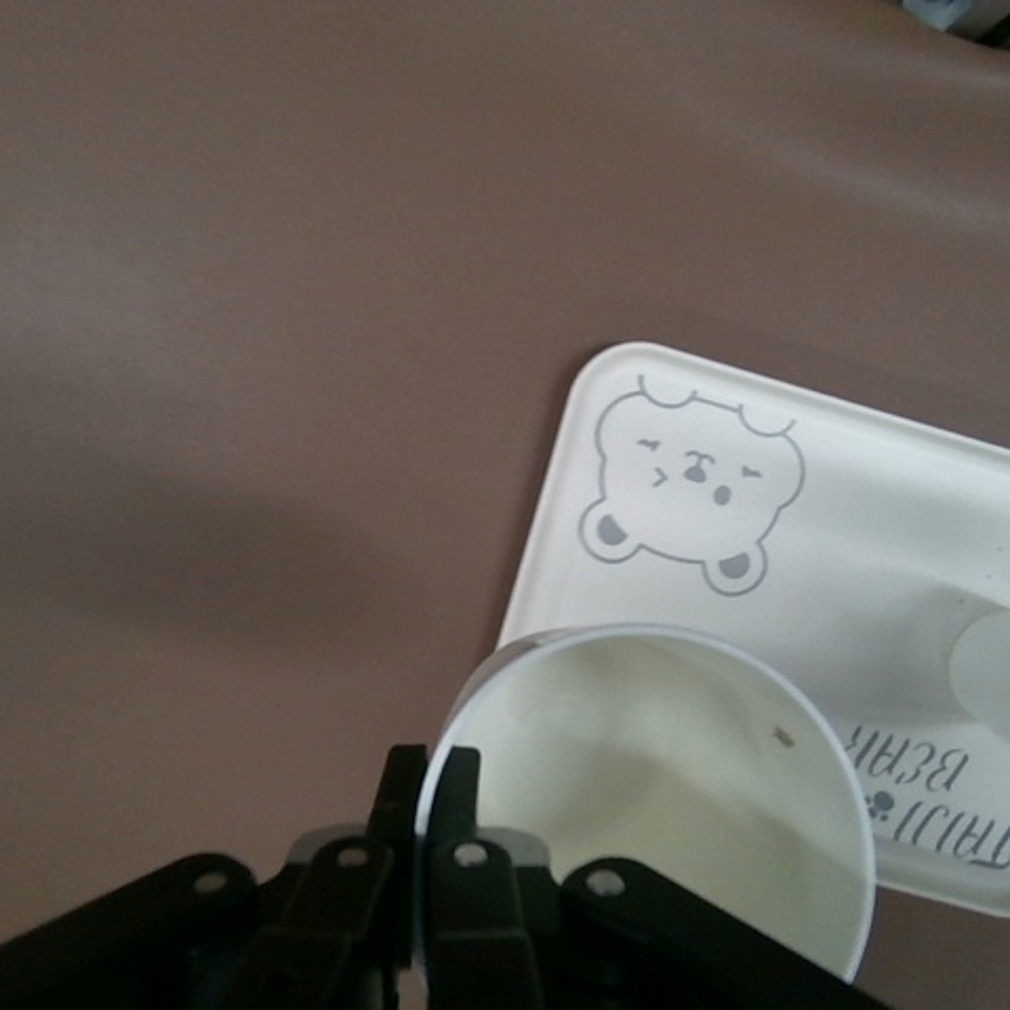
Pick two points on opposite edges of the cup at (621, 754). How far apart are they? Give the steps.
Physical size ≈ 7.5 cm
Opposite edges: (459, 699), (870, 839)
Size in the image = sqrt((870 - 459)^2 + (839 - 699)^2) = 434 px
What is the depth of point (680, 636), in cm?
14.7
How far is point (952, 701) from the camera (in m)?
0.401
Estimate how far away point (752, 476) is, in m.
0.389
